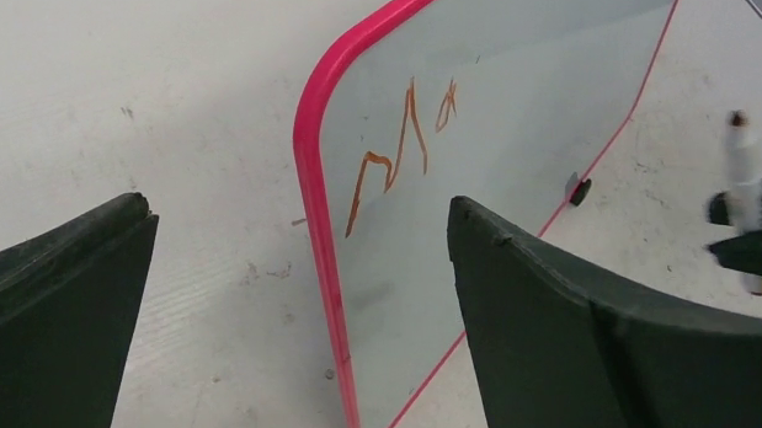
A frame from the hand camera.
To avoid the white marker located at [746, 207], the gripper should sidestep left.
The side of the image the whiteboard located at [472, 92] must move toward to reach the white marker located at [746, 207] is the right.
